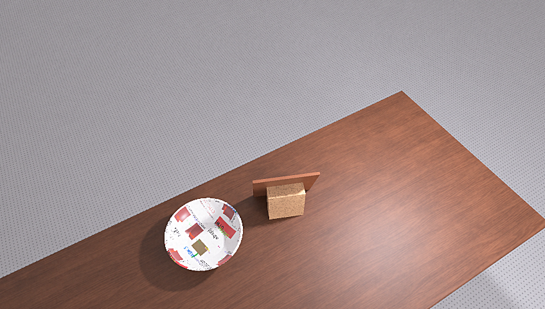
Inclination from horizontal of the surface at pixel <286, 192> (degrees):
0 degrees
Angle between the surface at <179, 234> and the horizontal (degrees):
39 degrees
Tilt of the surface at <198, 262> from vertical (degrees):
51 degrees
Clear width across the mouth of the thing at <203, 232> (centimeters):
17 centimetres
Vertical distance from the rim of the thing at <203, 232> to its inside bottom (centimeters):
4 centimetres
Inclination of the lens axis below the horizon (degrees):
54 degrees
